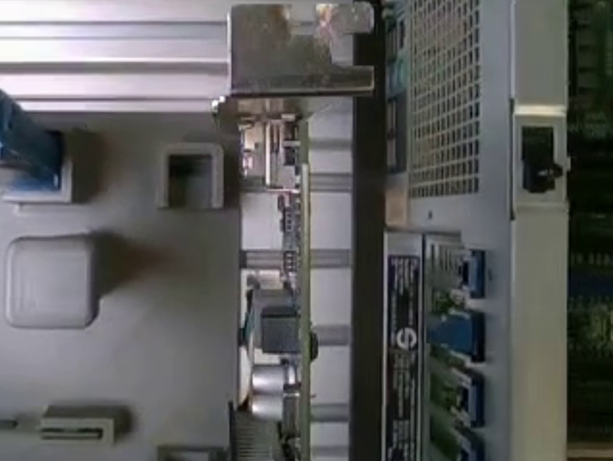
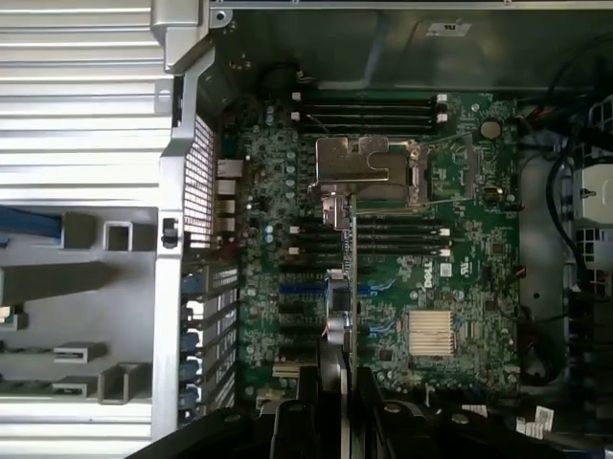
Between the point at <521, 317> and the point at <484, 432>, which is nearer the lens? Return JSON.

{"estimate": "point at <484, 432>"}

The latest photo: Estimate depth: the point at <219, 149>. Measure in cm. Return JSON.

{"estimate_cm": 37.8}

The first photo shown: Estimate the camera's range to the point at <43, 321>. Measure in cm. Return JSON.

{"estimate_cm": 23.6}

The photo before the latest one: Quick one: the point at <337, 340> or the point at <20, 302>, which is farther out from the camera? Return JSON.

{"estimate": "point at <337, 340>"}

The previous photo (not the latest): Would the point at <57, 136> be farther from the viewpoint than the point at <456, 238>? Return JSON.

{"estimate": true}

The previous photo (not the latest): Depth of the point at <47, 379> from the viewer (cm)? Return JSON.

{"estimate_cm": 36.7}

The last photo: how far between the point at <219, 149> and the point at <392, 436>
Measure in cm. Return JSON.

{"estimate_cm": 33.9}

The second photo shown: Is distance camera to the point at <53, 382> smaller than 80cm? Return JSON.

{"estimate": true}

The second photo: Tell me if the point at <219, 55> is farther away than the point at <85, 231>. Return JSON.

{"estimate": false}

